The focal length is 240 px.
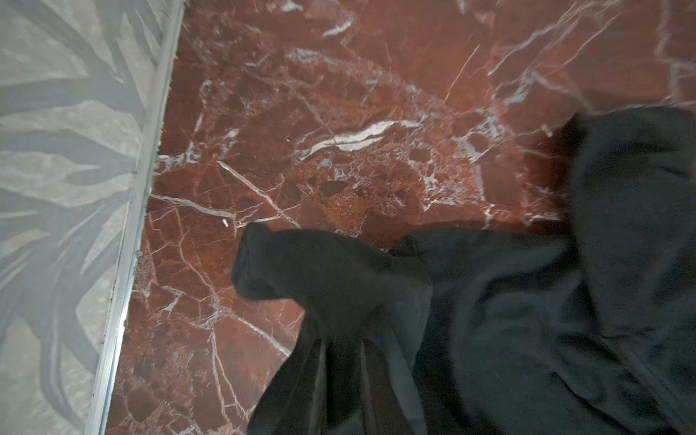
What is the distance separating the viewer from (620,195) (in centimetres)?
18.1

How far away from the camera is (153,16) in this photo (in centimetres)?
32.5

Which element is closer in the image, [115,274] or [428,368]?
[428,368]

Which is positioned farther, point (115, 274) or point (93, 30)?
point (115, 274)

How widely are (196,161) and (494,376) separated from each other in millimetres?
353

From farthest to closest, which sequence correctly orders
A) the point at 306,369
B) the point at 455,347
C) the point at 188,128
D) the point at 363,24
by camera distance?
the point at 188,128 > the point at 363,24 > the point at 455,347 > the point at 306,369

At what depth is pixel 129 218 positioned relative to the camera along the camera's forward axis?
330 mm

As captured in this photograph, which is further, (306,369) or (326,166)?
(326,166)

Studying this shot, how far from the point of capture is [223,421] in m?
0.251

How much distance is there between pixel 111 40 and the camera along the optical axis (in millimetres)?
284

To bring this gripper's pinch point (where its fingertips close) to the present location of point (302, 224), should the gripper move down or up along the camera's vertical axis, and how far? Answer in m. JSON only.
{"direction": "up", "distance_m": 0.043}

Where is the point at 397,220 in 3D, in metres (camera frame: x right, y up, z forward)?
(0.049, -0.004, 0.235)

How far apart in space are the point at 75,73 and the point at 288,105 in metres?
0.230

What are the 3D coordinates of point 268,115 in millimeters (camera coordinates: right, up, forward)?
(-83, 101, 259)

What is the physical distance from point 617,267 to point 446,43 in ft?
0.742

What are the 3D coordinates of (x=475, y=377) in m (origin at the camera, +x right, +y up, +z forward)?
(0.112, -0.131, 0.212)

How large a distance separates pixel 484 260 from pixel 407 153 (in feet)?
0.371

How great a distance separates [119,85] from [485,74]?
1.371ft

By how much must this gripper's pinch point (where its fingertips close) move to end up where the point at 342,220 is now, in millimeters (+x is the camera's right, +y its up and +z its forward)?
(-3, 48, 149)

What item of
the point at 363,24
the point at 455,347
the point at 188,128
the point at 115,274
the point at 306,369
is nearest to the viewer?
the point at 306,369

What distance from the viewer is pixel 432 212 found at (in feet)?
0.758

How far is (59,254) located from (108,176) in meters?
0.096

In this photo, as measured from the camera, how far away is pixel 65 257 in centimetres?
27.8

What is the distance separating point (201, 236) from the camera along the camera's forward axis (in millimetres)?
264

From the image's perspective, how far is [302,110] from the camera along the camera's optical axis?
0.833 ft

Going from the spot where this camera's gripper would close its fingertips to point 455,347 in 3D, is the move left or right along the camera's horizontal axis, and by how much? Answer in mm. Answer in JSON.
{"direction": "right", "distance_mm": 96}

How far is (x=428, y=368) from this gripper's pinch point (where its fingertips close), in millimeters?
166
